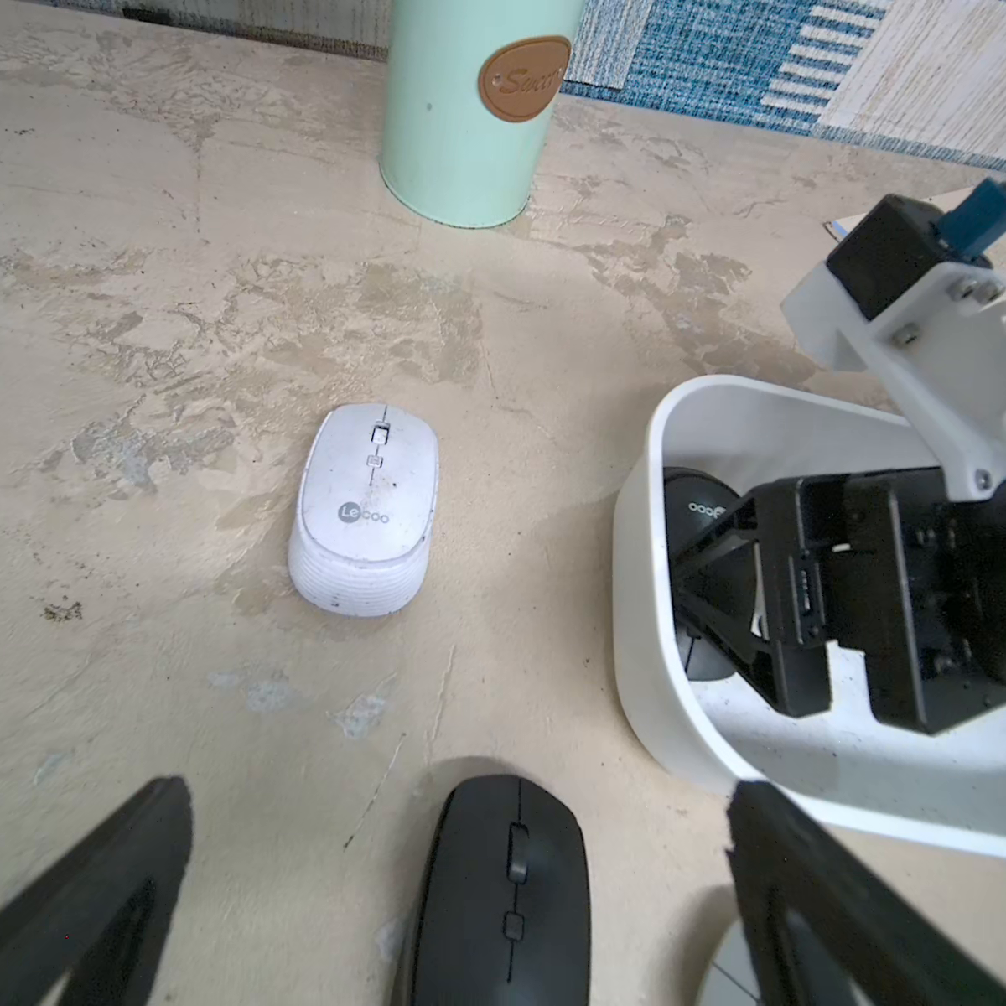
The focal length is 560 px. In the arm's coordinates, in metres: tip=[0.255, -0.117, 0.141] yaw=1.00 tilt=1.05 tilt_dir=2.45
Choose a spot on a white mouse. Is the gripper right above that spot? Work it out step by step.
White mouse: at (365, 505)
Spot straight below the gripper: (395, 839)
Offset right in the image ≈ -0.021 m
Offset up in the image ≈ 0.107 m
Image right, in the arm's axes = (cos(yaw), sin(yaw)) = (cos(1.00), sin(1.00)) = (0.540, 0.841)
Image up, in the arm's axes = (-sin(yaw), cos(yaw)) = (-0.841, 0.540)
Move = offset right · image right + offset up · image up = -0.021 · (0.540, 0.841) + 0.107 · (-0.841, 0.540) = (-0.101, 0.040) m
Target = tip + move = (0.255, -0.117) + (-0.101, 0.040) = (0.154, -0.077) m
Length of the move = √((-0.101)² + 0.040²) = 0.109 m
Lined up (within 0.02 m)? 0.109 ≥ 0.02, so no
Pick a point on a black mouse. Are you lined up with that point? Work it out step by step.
Black mouse: at (500, 941)
Spot straight below the gripper: (395, 839)
Offset right in the image ≈ 0.031 m
Offset up in the image ≈ -0.025 m
Image right, in the arm's axes = (cos(yaw), sin(yaw)) = (cos(1.00), sin(1.00)) = (0.540, 0.841)
Image up, in the arm's axes = (-sin(yaw), cos(yaw)) = (-0.841, 0.540)
Move = offset right · image right + offset up · image up = 0.031 · (0.540, 0.841) + (-0.025) · (-0.841, 0.540) = (0.038, 0.013) m
Target = tip + move = (0.255, -0.117) + (0.038, 0.013) = (0.293, -0.104) m
Length of the move = √(0.038² + 0.013²) = 0.040 m
Lined up (within 0.02 m)? 0.040 ≥ 0.02, so no
